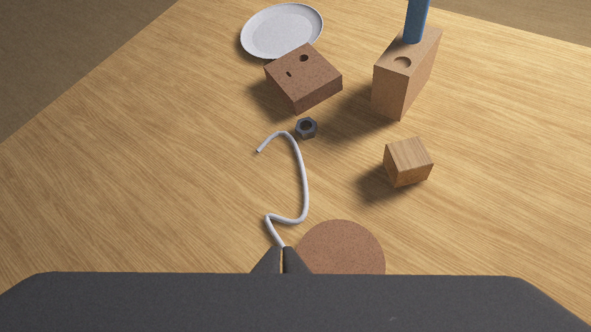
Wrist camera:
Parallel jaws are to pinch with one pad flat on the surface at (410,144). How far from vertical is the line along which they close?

0 deg

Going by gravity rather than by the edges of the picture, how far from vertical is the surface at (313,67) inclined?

90 deg

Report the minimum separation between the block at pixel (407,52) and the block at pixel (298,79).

5.0cm

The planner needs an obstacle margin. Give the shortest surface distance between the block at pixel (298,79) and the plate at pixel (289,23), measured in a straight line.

0.9cm

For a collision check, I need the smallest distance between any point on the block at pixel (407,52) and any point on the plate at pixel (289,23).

13.5cm

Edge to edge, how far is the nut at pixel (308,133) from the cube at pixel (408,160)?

9.1cm

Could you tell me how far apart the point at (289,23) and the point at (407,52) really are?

25.0cm

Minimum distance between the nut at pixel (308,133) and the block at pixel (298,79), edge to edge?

1.7cm

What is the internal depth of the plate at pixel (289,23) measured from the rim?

0.8cm

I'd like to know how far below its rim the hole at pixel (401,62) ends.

0.4cm

